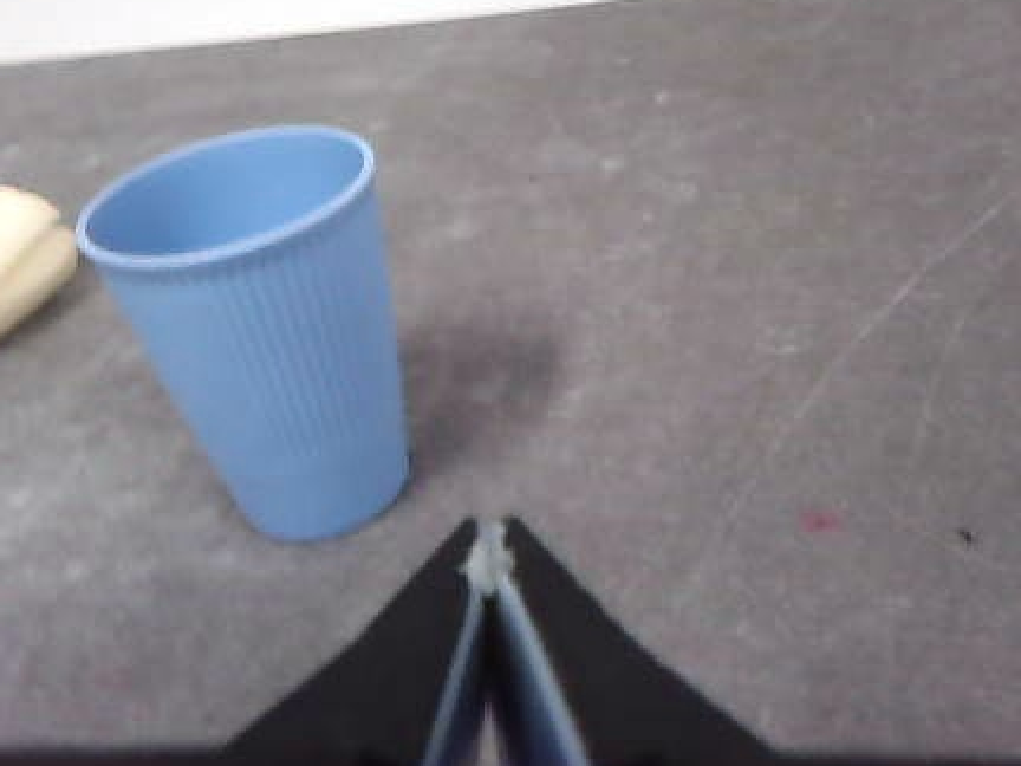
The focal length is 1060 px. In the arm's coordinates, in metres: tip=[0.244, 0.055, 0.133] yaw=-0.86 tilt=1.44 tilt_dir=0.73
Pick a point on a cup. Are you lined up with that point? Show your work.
Cup: at (265, 329)
Going straight down, the gripper lands: below the image
Gap right in the image ≈ -0.063 m
Gap up in the image ≈ 0.136 m
Image right, in the arm's axes = (cos(yaw), sin(yaw)) = (cos(-0.86), sin(-0.86)) = (0.652, -0.758)
Image up, in the arm's axes = (-sin(yaw), cos(yaw)) = (0.758, 0.652)
Move = gap right * image right + gap up * image up = -0.063 * (0.652, -0.758) + 0.136 * (0.758, 0.652) = (0.062, 0.136) m
Target = tip + move = (0.244, 0.055) + (0.062, 0.136) = (0.306, 0.191) m
Distance to move = sqrt(0.062^2 + 0.136^2) = 0.149 m
Lined up (within 0.02 m)? 0.149 >= 0.02, so no
